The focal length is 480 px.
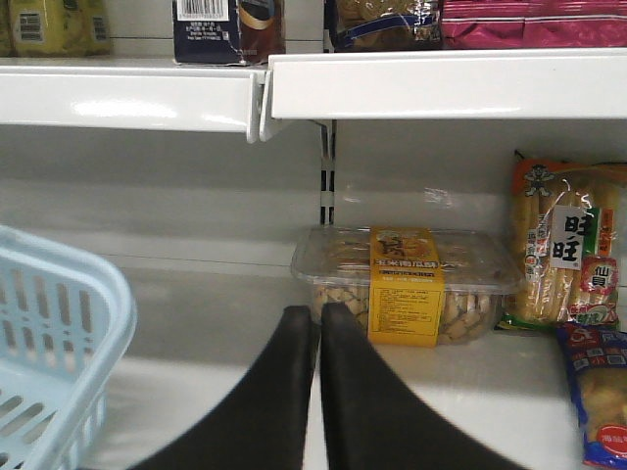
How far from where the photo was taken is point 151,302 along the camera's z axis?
0.628 meters

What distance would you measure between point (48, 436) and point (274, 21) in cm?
30.2

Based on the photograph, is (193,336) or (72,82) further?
(193,336)

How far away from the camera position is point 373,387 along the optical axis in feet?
0.261

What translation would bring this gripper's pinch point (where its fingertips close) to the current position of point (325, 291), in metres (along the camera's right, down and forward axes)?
(0.013, 0.046, 0.404)

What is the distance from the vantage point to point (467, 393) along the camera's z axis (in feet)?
1.514

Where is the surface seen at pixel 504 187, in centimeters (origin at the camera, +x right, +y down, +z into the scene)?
(23.6, -4.2, 60.1)

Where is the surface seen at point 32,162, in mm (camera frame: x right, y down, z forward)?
(-395, -84, 683)

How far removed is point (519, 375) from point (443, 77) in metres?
0.371

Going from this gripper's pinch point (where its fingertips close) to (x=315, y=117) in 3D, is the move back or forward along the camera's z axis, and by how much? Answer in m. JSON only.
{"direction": "forward", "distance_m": 0.114}

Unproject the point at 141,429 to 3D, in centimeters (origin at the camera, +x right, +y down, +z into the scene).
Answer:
(-15.0, 18.1, 42.3)

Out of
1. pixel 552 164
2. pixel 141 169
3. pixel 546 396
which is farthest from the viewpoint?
pixel 141 169

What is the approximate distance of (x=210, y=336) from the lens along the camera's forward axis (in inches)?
21.86

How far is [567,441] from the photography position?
0.404 m

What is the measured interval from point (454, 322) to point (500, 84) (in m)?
0.337

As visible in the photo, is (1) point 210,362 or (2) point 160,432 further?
(1) point 210,362

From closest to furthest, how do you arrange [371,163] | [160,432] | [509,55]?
1. [509,55]
2. [160,432]
3. [371,163]

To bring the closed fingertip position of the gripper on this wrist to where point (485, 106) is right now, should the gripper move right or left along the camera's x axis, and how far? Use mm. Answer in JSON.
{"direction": "right", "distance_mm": 79}

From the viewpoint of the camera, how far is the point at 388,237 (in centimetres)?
58.1

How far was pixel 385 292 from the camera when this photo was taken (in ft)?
1.609

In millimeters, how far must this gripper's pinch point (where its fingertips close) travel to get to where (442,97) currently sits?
150

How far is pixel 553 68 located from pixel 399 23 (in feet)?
0.858

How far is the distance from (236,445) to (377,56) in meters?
0.206

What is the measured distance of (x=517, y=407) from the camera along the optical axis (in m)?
0.443

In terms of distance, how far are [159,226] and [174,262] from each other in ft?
0.191

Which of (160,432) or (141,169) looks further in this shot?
(141,169)

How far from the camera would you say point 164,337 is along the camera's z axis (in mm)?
553
